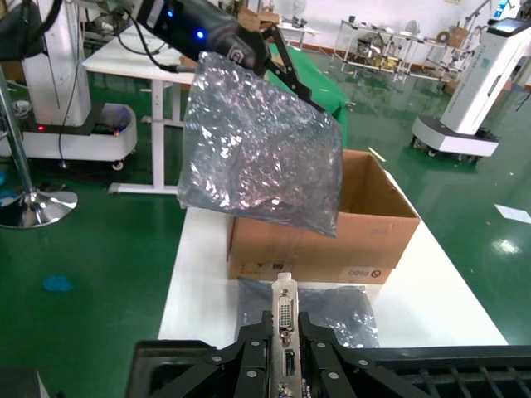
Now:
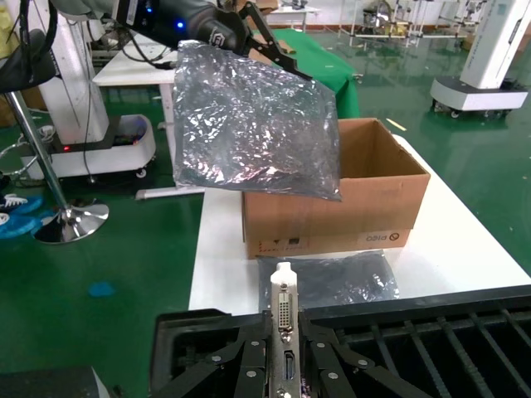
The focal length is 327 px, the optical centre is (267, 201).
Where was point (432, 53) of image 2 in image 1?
[416, 91]
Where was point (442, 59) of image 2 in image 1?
[425, 98]
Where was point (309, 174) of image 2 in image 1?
[311, 208]
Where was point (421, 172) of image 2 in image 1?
[412, 215]
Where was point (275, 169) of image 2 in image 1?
[281, 199]
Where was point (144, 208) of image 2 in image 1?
[116, 202]
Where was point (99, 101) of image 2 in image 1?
[85, 85]
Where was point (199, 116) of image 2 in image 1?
[212, 134]
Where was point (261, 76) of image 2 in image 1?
[277, 101]
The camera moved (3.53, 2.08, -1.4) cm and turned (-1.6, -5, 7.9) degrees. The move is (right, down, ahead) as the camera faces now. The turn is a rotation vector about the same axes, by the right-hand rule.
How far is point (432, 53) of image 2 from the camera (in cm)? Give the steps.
In image 1: (416, 91)
Lens distortion: small
Corrected for the turn = (416, 91) rotated by (1.6, 5, -7.9) degrees = (435, 53)
Disparity in x = 435 − 432 = 3 px, too small to triangulate
Estimated depth ≈ 507.5 cm
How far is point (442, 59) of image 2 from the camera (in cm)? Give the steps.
In image 1: (425, 98)
Lens distortion: small
Corrected for the turn = (425, 98) rotated by (1.6, 5, -7.9) degrees = (446, 59)
Disparity in x = 446 − 442 = 4 px, too small to triangulate
Estimated depth ≈ 480.0 cm
